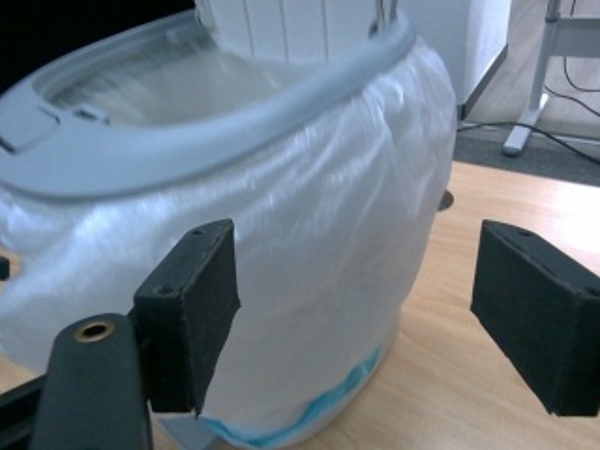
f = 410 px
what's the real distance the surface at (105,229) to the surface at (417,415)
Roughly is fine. approximately 26 cm
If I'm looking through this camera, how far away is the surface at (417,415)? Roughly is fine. approximately 29 cm
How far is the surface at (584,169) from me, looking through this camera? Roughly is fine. approximately 140 cm
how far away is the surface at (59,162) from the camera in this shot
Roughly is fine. approximately 15 cm
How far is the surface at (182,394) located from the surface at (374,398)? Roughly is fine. approximately 27 cm
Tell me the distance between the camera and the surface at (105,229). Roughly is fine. approximately 14 cm
